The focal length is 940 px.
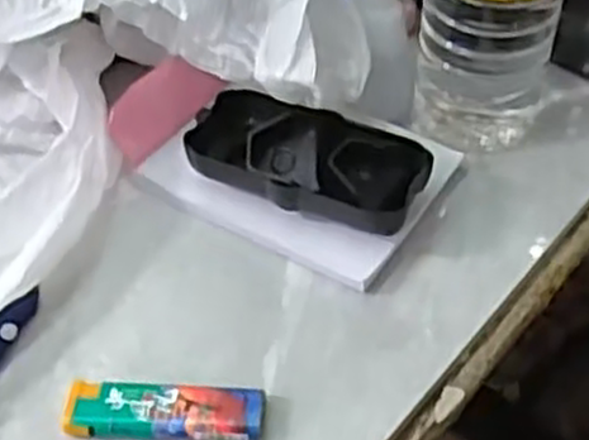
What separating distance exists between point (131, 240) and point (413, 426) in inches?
6.27

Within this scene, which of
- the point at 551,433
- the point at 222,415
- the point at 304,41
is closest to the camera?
the point at 222,415

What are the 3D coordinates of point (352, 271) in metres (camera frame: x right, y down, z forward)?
(0.026, 0.023, 0.414)

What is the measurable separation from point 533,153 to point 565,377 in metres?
0.242

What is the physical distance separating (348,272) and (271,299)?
0.036 m

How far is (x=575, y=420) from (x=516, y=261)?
25.5 cm

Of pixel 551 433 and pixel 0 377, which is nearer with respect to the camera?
pixel 0 377

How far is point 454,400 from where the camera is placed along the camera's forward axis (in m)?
0.386

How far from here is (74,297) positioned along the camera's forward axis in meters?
0.418

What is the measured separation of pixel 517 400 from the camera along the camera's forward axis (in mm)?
632

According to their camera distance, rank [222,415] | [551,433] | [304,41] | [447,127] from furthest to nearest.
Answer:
[551,433]
[447,127]
[304,41]
[222,415]

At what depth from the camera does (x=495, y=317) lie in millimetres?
408

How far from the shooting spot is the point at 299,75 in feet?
1.347

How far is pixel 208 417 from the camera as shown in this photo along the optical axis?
362mm

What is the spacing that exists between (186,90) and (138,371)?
14.9cm

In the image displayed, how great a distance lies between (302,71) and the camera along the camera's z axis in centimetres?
41.0

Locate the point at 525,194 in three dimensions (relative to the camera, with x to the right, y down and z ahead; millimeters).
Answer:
(112, -13, 451)

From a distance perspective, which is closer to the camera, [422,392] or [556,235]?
[422,392]

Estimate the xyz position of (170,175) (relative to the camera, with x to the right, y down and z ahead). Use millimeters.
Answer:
(-60, -22, 454)

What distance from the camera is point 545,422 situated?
2.042ft

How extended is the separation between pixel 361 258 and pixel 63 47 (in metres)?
0.183

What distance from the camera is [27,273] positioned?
393 mm

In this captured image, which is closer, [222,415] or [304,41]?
[222,415]
